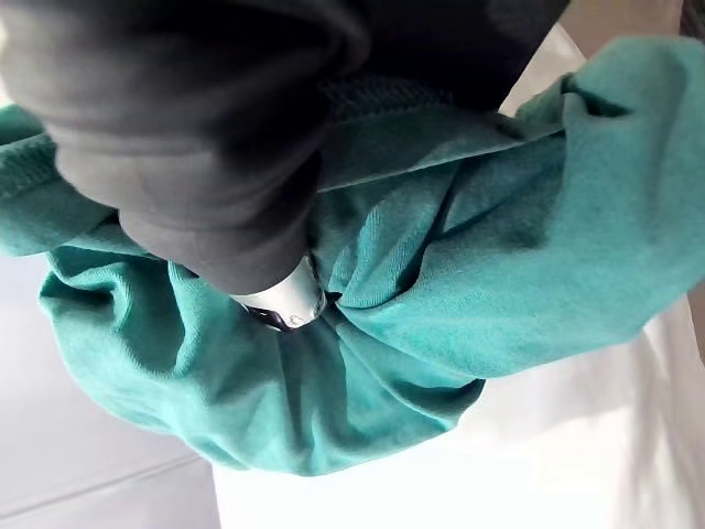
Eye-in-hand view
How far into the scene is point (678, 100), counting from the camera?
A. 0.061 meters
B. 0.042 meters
A. 0.061 meters
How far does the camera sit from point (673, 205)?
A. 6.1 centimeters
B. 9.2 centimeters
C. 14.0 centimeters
A. 6.1 centimeters
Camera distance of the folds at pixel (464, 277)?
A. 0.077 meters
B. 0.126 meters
A. 0.077 meters
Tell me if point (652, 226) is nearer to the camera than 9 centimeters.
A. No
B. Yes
B. Yes
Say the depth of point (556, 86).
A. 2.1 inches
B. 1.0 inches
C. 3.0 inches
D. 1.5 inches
C. 3.0 inches
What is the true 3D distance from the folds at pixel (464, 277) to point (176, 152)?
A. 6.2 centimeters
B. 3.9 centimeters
A. 6.2 centimeters
